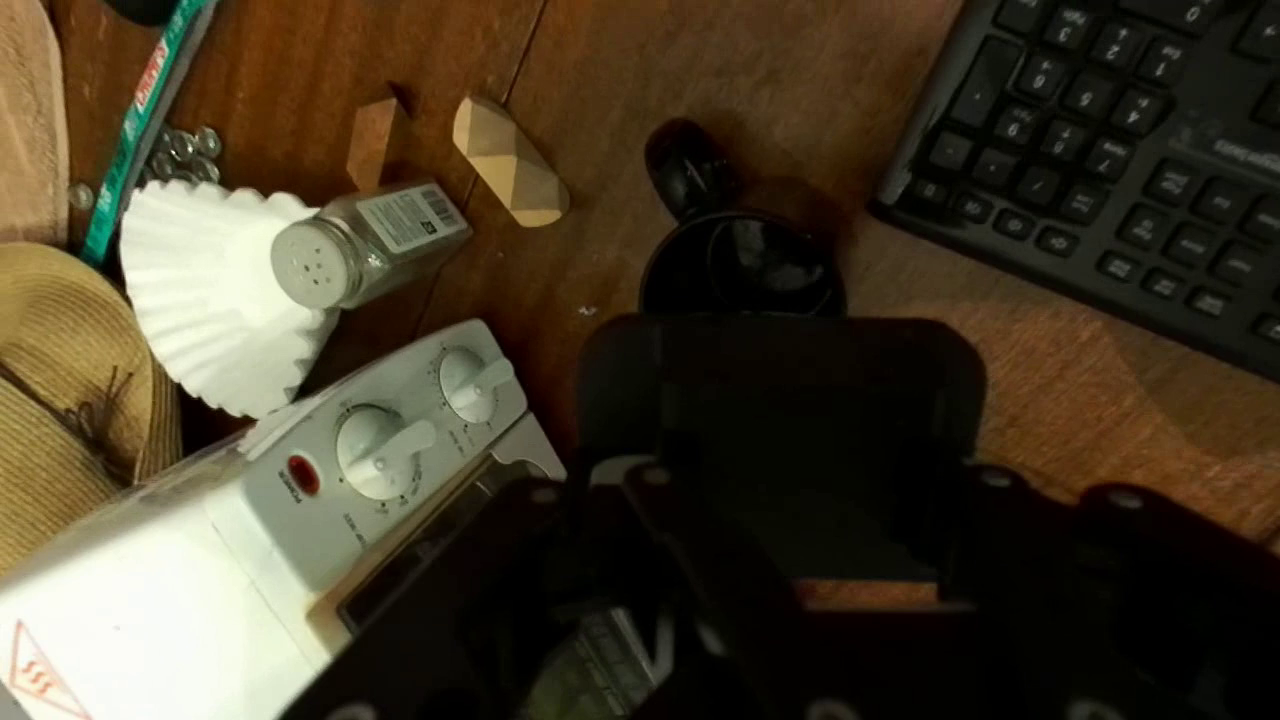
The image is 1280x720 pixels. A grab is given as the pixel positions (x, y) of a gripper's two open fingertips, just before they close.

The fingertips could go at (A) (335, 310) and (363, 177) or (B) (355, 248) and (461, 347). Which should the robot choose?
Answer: A

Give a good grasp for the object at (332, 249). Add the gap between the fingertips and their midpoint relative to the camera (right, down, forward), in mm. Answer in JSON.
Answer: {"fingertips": [[349, 325], [352, 173]], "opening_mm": 77, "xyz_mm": [-142, -53, 354]}

